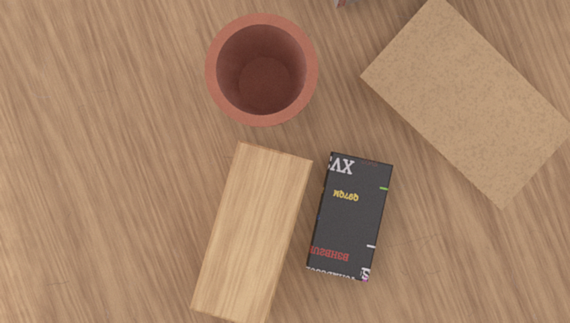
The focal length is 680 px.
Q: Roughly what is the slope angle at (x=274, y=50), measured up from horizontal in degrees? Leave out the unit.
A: 77
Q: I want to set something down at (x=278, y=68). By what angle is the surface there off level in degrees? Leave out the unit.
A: 0
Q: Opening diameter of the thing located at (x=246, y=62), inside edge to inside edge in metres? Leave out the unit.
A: 0.039
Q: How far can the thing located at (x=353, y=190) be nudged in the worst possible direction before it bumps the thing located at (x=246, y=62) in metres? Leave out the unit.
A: 0.028
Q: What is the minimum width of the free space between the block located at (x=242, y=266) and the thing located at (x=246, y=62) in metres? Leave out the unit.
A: 0.008
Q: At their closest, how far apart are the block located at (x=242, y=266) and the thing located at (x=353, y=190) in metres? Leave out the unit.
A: 0.009
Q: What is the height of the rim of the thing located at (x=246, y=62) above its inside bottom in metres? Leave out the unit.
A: 0.048
